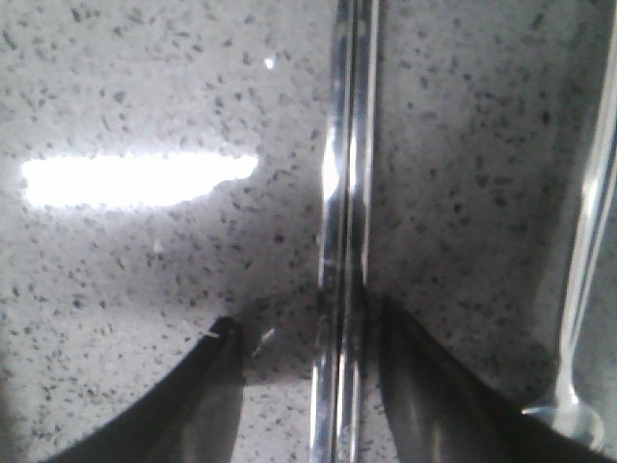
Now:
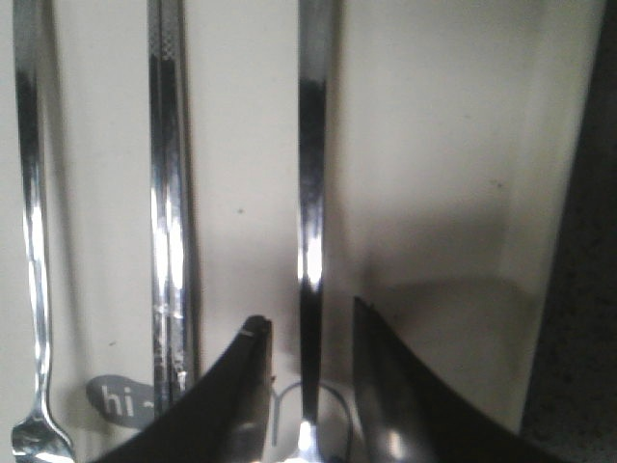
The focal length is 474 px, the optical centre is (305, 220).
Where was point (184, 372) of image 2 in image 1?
out of view
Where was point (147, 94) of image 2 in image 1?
out of view
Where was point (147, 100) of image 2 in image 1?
out of view
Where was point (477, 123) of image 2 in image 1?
out of view
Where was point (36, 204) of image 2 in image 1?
out of view
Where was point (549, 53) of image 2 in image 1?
out of view
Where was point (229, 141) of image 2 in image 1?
out of view
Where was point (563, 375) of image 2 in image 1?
out of view
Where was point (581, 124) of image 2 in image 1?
out of view
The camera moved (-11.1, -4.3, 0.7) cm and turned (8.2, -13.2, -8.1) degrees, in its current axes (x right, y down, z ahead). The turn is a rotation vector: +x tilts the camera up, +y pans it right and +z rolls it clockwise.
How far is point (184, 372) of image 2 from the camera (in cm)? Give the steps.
Match in image 1: out of view, so can't triangulate
Estimated depth ≈ 14.7 cm
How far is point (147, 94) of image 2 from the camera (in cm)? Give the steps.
Match in image 1: out of view, so can't triangulate
Estimated depth ≈ 13.5 cm
